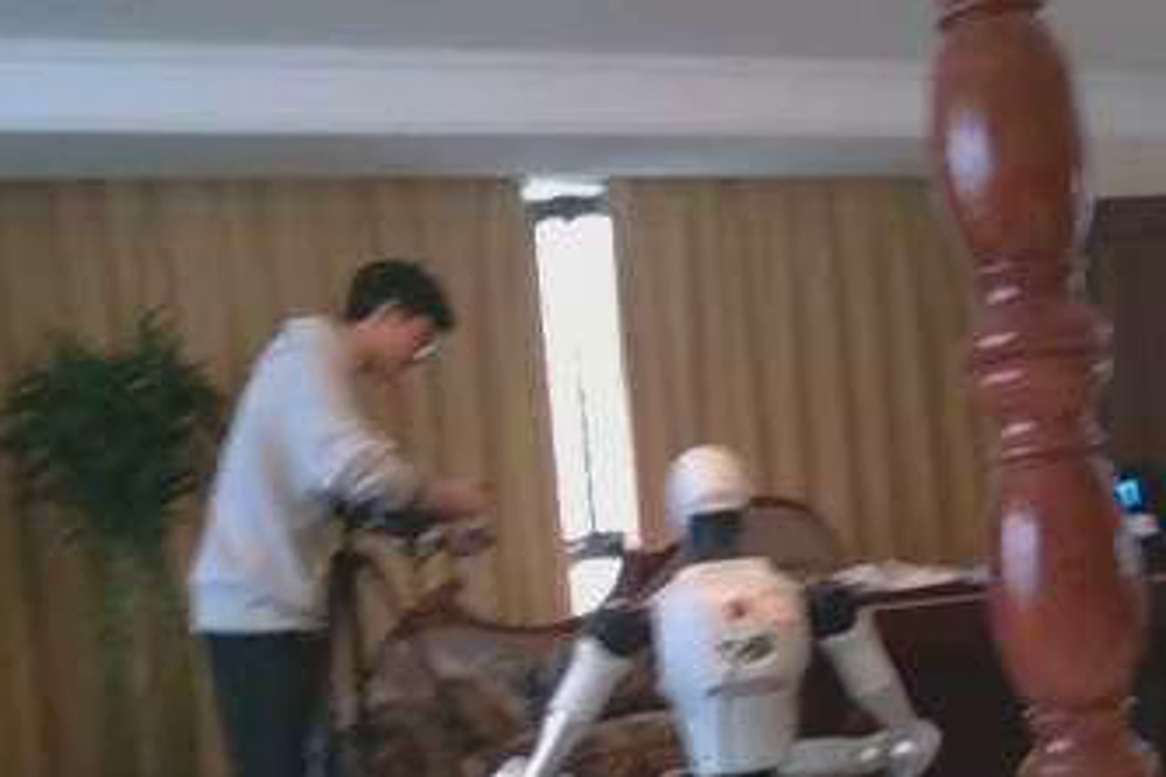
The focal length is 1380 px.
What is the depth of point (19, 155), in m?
4.111
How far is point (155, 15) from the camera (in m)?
3.675
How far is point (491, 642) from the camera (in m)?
4.124
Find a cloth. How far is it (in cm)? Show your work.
Position in the image: (306, 453)
Edge pixels: (282, 629), (349, 357)
Span in pixels = sqrt((349 - 282)^2 + (629 - 357)^2) = 280 px
True span ≈ 57.0 cm
Distance from the camera = focal length * true span / span in pixels = 1380 * 57.0 / 280 = 280.9 cm
